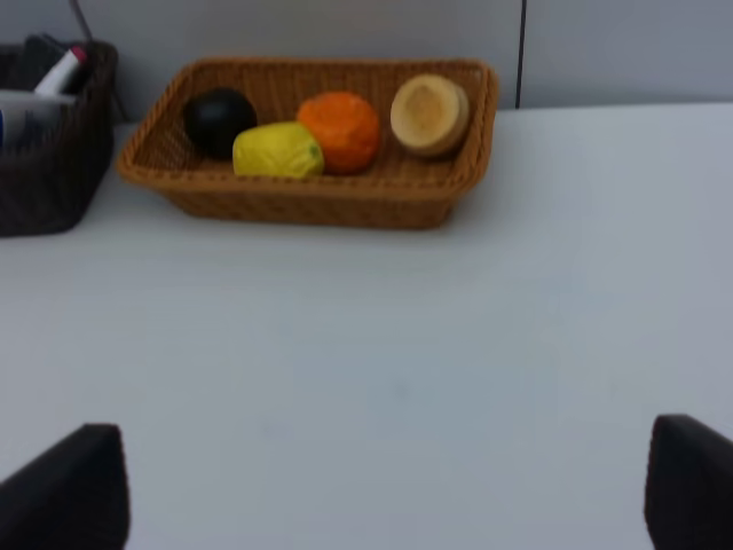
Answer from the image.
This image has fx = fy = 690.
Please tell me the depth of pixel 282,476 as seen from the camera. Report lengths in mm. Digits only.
419
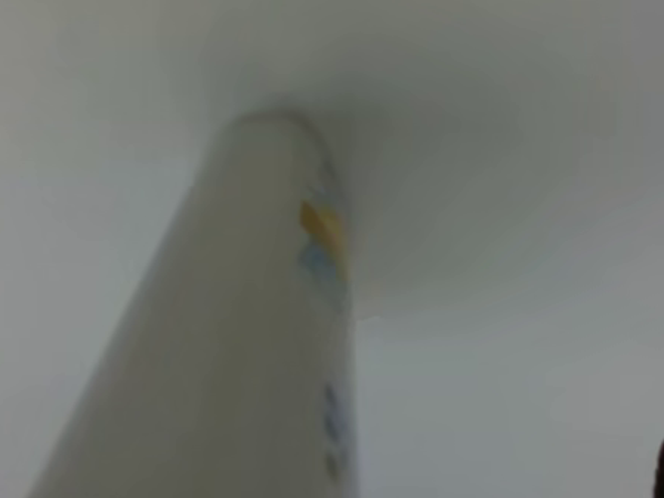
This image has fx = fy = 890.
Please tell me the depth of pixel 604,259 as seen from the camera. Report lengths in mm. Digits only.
226
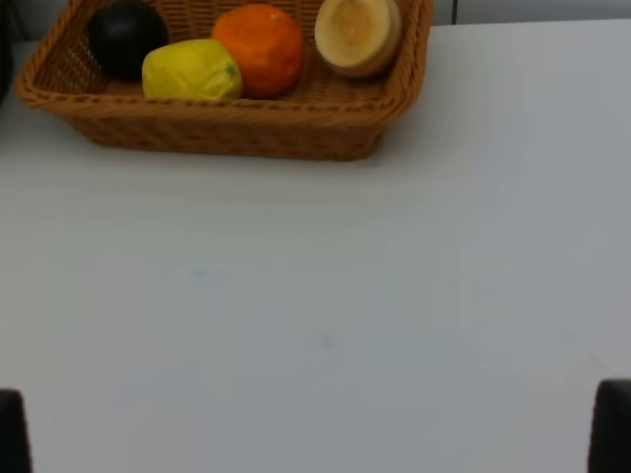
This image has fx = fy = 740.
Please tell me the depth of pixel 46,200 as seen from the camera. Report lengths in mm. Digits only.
554
